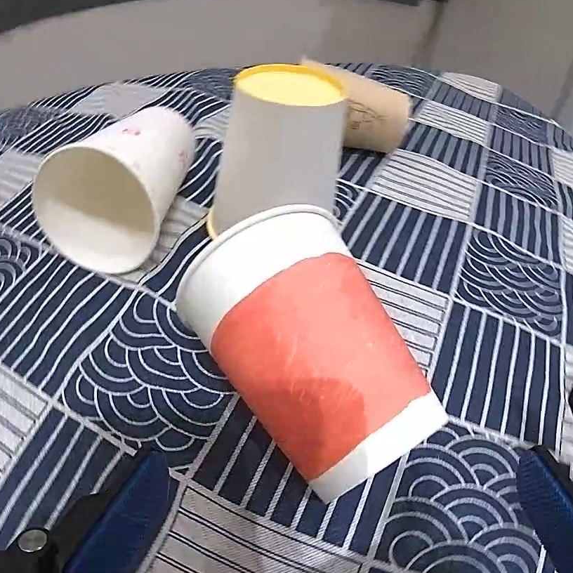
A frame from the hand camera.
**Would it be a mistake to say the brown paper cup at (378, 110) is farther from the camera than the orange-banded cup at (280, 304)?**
no

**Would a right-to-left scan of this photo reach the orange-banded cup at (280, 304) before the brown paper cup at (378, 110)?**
no

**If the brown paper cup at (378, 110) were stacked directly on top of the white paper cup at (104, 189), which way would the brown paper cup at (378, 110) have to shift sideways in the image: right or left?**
left

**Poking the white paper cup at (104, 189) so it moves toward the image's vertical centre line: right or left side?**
left

